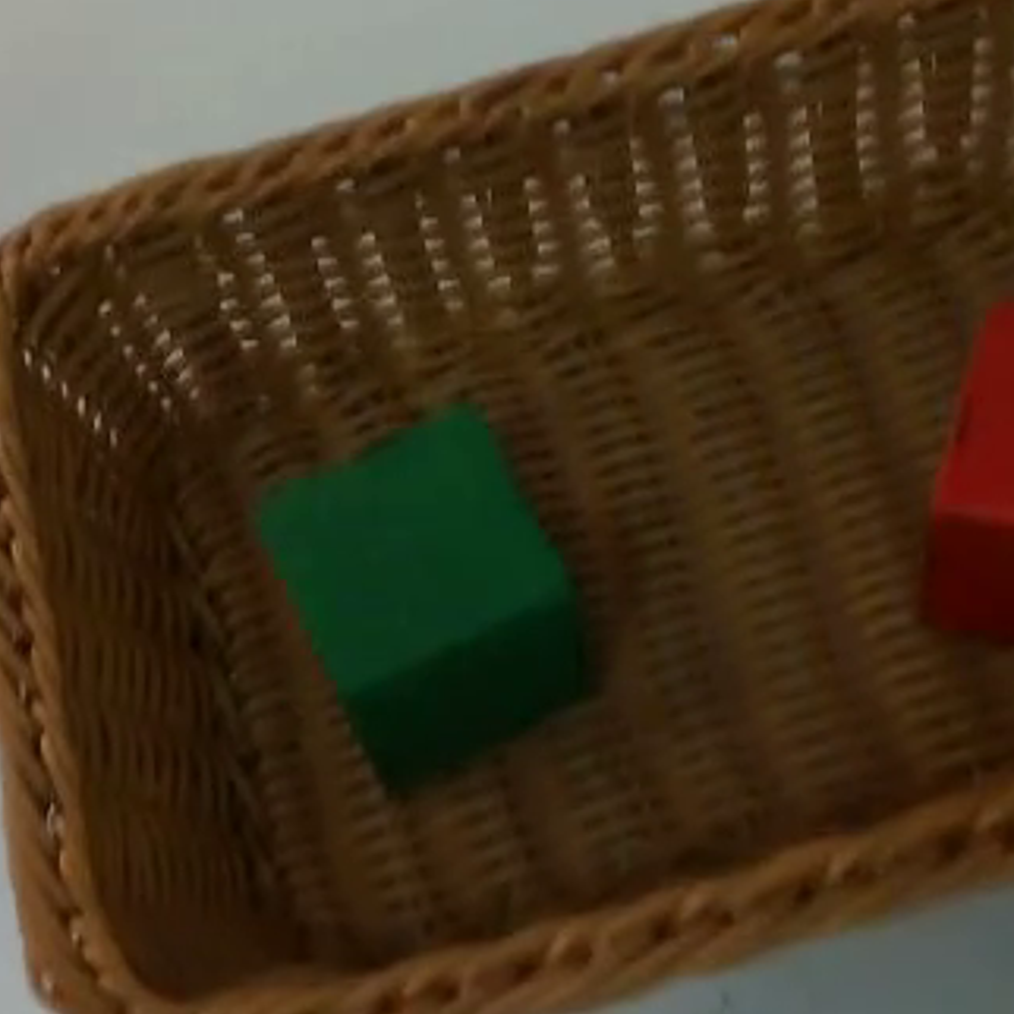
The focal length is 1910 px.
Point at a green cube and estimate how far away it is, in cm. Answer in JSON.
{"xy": [429, 587], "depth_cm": 35.6}
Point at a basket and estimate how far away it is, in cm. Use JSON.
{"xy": [703, 253], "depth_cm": 42.8}
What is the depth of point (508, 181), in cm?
40.7
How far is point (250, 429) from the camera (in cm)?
43.3
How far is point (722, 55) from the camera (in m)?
0.394
